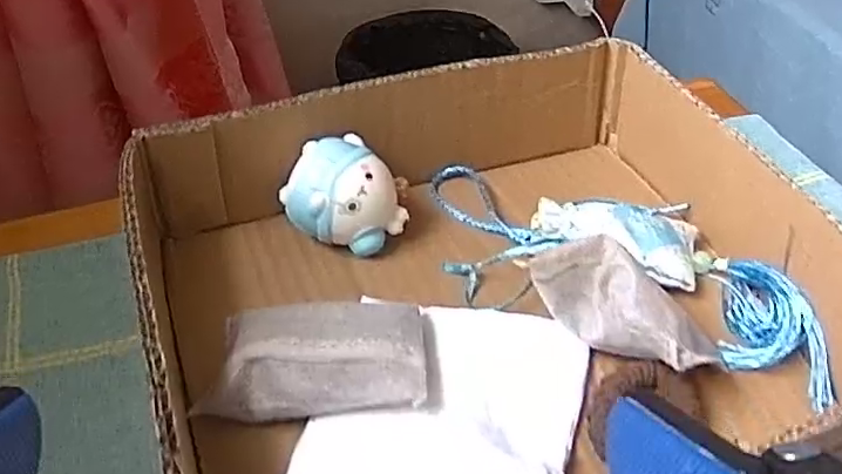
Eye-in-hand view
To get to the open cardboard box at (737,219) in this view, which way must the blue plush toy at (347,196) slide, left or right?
right
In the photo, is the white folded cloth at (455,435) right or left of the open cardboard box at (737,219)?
left
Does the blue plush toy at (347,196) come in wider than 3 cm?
yes
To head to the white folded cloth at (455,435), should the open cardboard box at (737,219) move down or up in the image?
down
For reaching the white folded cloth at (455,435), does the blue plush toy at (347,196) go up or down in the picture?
down
